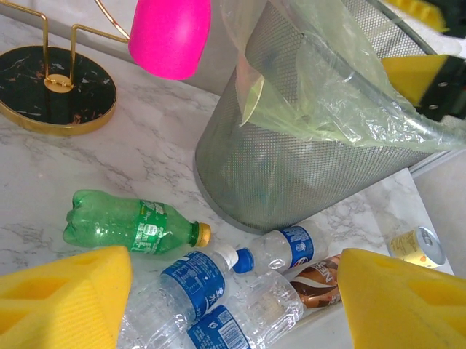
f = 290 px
To stack the green bottle located at (131, 225) on top of the brown-labelled bottle located at (314, 279), which way across the picture must the green bottle located at (131, 225) be moved, right or left? Right.
Suppose the green bottle located at (131, 225) and the brown-labelled bottle located at (314, 279) swapped spots. In the image, which side of the brown-labelled bottle located at (314, 279) would the green bottle located at (131, 225) then be on: right or left? Right.
If the two were slid sideways, each keeping its distance from the camera, until they overlapped in the picture, which of the thin green liner located at (343, 95) or the brown-labelled bottle located at (314, 279) would be on top? The thin green liner.
Rotating the picture 90 degrees counterclockwise, which would sit farther left, the thin green liner located at (343, 95) or the green bottle located at (131, 225)? The thin green liner.
Reading the image from its top edge downward, does the green bottle located at (131, 225) come before the brown-labelled bottle located at (314, 279)? Yes.
Would you be wrong to say the thin green liner located at (343, 95) is in neither the centre nor the left of the picture? No.
